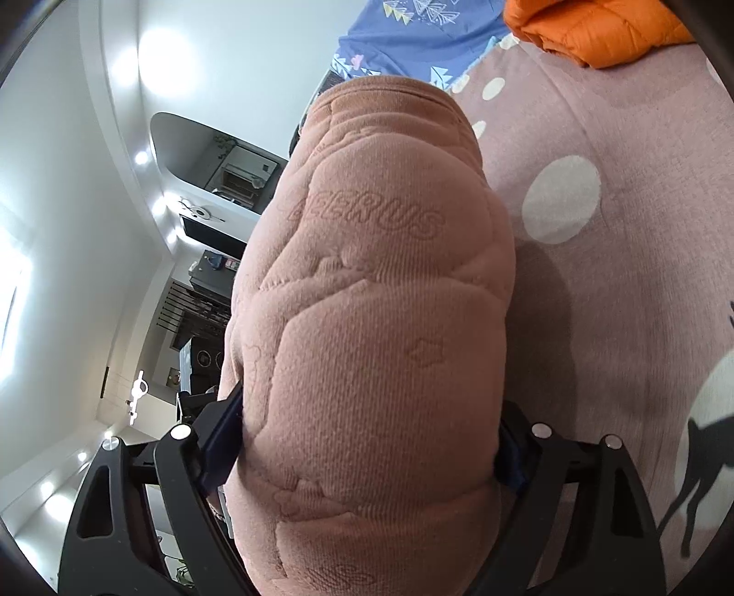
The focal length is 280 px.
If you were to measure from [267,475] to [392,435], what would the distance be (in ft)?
0.13

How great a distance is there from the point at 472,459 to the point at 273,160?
4213 millimetres

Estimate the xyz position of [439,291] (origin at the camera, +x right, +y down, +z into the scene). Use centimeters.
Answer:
(2.1, -0.2, 7.6)

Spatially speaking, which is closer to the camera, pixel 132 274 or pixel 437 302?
pixel 437 302

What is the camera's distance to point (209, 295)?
3.92 meters

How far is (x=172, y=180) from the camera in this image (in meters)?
2.40

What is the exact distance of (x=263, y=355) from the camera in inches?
3.07

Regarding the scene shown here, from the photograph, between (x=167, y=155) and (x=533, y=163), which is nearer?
(x=533, y=163)

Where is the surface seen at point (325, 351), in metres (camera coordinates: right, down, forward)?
(-0.010, 0.013, 0.071)

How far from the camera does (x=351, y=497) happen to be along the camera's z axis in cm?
6.1

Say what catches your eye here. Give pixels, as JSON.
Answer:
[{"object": "orange padded jacket", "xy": [601, 28]}]

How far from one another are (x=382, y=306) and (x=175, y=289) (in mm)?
4779

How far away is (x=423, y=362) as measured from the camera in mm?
70

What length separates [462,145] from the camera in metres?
0.11

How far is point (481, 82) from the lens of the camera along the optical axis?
477 millimetres

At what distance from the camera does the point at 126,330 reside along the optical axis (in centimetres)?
297.6

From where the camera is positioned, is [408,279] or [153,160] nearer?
[408,279]

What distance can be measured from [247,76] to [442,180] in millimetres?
1776
